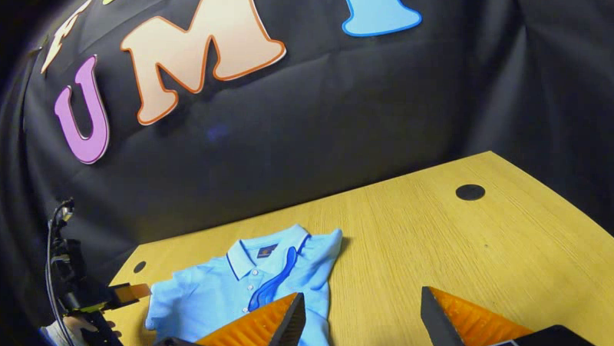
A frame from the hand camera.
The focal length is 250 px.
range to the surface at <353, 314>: 23.8 cm
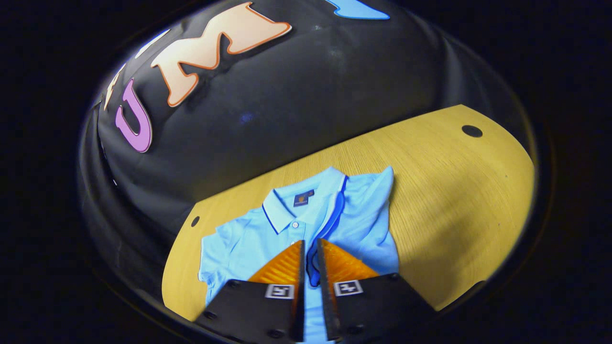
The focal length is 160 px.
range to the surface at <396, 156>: 24.0 cm
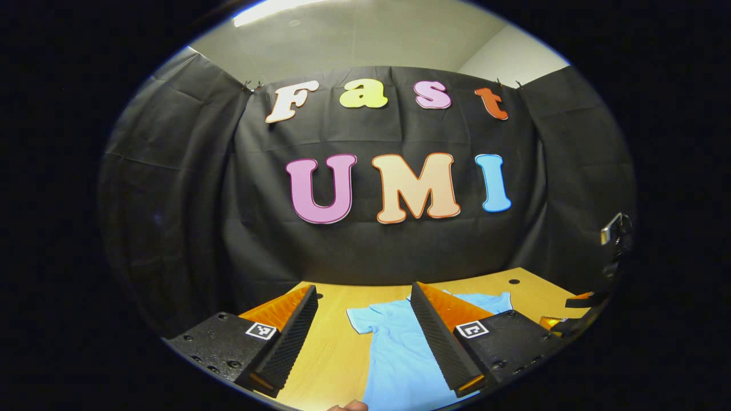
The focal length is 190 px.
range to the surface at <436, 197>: 68.7 cm
